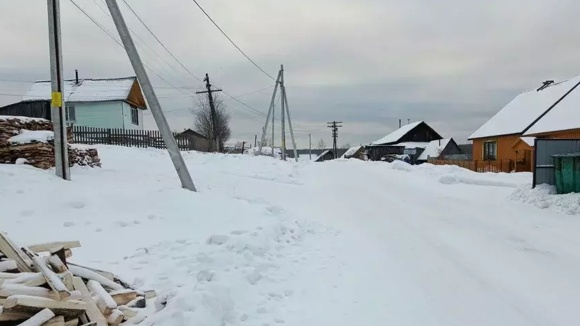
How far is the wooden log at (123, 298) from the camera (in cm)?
418.0
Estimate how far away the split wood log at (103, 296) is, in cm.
395.1
